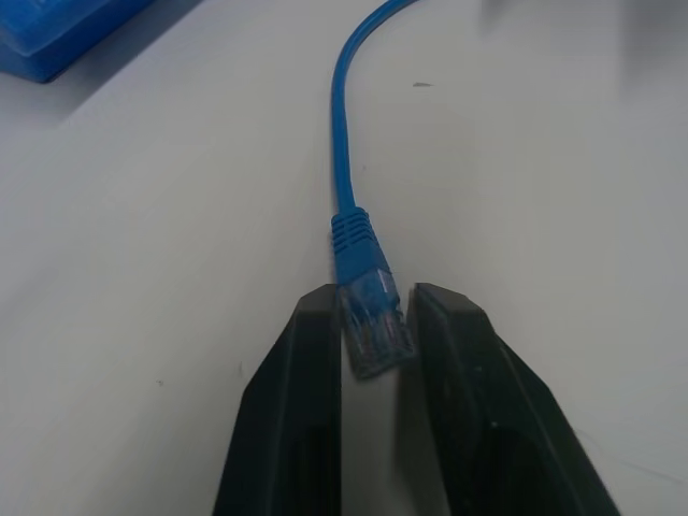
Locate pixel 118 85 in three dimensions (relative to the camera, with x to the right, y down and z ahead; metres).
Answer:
(-0.080, -0.062, 0.149)

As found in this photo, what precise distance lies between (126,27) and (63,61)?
0.099 feet

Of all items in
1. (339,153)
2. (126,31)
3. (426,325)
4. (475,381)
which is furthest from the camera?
(126,31)

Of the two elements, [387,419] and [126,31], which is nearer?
[387,419]

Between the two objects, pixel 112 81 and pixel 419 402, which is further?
pixel 112 81

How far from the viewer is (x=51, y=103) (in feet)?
0.47

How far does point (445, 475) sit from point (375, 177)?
0.07 metres

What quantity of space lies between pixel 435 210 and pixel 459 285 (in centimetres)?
2.3

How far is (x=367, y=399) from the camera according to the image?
0.293 feet

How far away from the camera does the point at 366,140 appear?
124 millimetres

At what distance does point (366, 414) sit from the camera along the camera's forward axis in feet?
0.29

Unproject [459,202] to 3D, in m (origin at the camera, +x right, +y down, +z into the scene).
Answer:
(0.031, -0.015, 0.113)

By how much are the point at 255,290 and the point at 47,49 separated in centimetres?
12.2

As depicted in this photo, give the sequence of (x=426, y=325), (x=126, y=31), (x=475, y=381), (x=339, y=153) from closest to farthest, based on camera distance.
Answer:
(x=475, y=381) → (x=426, y=325) → (x=339, y=153) → (x=126, y=31)

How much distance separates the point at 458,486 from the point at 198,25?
18.2 cm

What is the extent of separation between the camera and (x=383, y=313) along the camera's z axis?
9.3 centimetres

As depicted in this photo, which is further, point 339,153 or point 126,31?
point 126,31

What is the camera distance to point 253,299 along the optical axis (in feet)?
0.34

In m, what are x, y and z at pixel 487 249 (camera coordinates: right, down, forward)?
(0.036, -0.002, 0.105)

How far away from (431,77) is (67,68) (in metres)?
0.13

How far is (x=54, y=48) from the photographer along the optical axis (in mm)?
148

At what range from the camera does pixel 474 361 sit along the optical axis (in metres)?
0.07

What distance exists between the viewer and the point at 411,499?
0.08 metres
